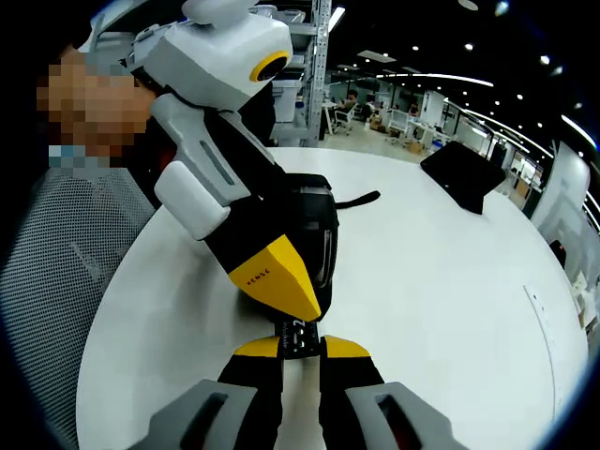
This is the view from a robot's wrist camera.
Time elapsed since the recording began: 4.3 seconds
Prompt: Which one is farther, camera-wise: the white table at x=441, y=282 or the spot at x=298, y=341?
Response: white table

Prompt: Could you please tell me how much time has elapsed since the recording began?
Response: 4.3 seconds

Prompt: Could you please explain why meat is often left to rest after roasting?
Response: Resting lets the juices redistribute, so the meat stays moister when it is sliced.

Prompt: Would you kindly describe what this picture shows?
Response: A robotic arm with a yellow-tipped gripper is holding a black object over a white table, with another gripper's yellow-tipped fingers at the bottom of the view and an office-like space in the background.

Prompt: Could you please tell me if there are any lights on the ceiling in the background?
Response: Yes, there are several lights on the dark ceiling.

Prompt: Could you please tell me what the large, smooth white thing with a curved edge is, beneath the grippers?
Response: A white table

Prompt: For this photo, is the point at x=279, y=350 or the point at x=141, y=264 closer to the camera?
Response: point at x=279, y=350

